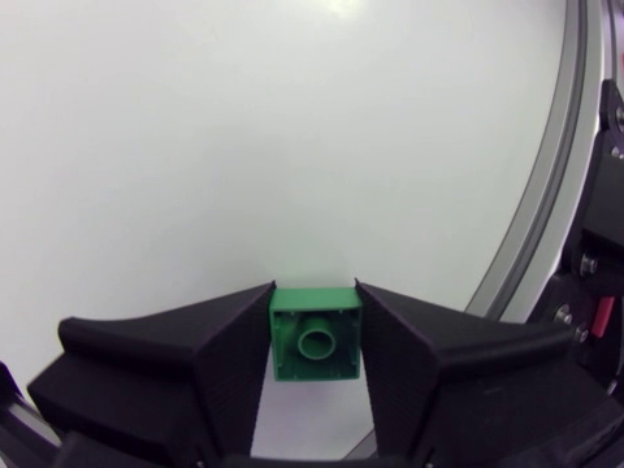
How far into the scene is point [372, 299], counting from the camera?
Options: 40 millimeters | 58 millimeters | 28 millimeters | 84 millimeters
84 millimeters
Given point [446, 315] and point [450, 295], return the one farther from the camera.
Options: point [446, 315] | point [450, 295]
point [450, 295]
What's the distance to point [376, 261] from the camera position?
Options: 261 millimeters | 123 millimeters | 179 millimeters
123 millimeters
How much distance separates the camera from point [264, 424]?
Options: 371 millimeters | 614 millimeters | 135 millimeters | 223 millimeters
135 millimeters
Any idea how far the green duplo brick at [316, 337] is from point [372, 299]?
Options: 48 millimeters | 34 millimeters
34 millimeters
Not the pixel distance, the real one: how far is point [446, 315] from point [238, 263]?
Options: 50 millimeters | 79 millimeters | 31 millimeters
79 millimeters
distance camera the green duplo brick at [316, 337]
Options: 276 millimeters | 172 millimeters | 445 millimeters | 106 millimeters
106 millimeters
